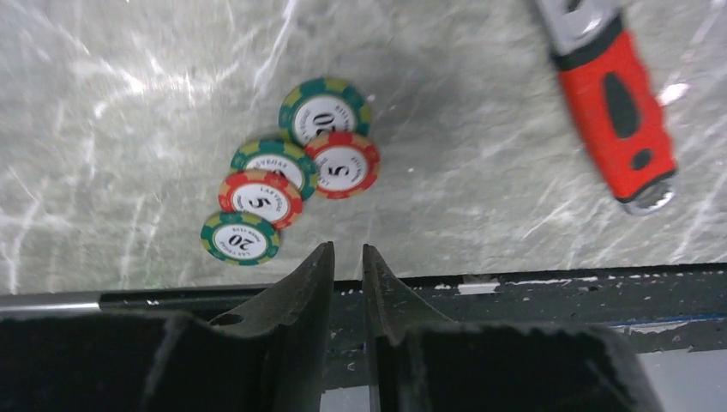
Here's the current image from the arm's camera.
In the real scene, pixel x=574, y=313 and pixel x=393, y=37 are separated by 10.7 inches, point to point.
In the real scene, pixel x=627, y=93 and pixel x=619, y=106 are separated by 0.2 inches, point to point.
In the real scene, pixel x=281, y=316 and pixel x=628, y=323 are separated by 14.2 inches, point to point.
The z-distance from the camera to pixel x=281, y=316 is 3.0 inches.
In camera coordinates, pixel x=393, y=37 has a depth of 5.8 inches.
